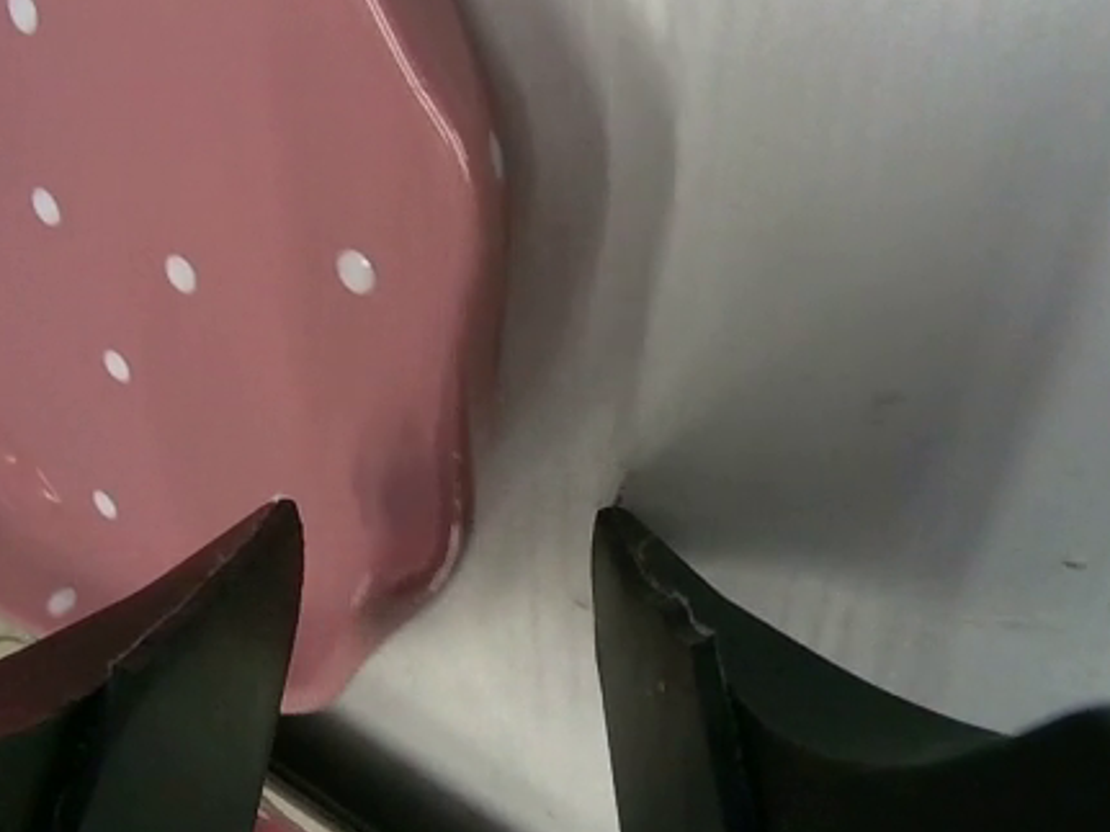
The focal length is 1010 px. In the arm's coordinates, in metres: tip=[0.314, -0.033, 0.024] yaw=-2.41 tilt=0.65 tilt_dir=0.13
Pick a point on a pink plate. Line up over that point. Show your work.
Pink plate: at (86, 163)
Spot straight below the gripper: (463, 519)
Gap right in the image ≈ -0.072 m
Gap up in the image ≈ 0.043 m
Image right, in the arm's axes = (cos(yaw), sin(yaw)) = (cos(-2.41), sin(-2.41)) = (-0.744, -0.668)
Image up, in the arm's axes = (-sin(yaw), cos(yaw)) = (0.668, -0.744)
Move = gap right × image right + gap up × image up = -0.072 × (-0.744, -0.668) + 0.043 × (0.668, -0.744) = (0.082, 0.016) m
Target = tip + move = (0.314, -0.033) + (0.082, 0.016) = (0.396, -0.017) m
Distance to move = √(0.082² + 0.016²) = 0.084 m
Lined up before moving (within 0.02 m)? 0.084 ≥ 0.02, so no
